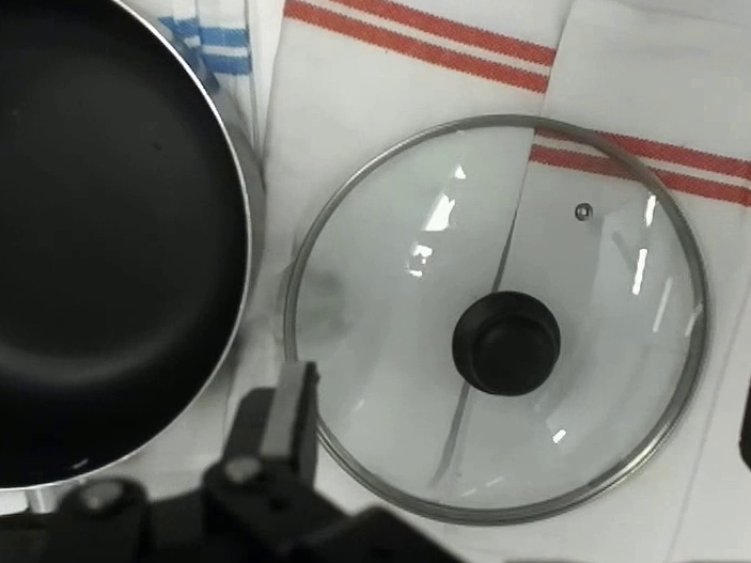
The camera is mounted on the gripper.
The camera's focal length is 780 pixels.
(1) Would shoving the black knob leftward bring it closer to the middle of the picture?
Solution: yes
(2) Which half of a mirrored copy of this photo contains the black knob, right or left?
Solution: left
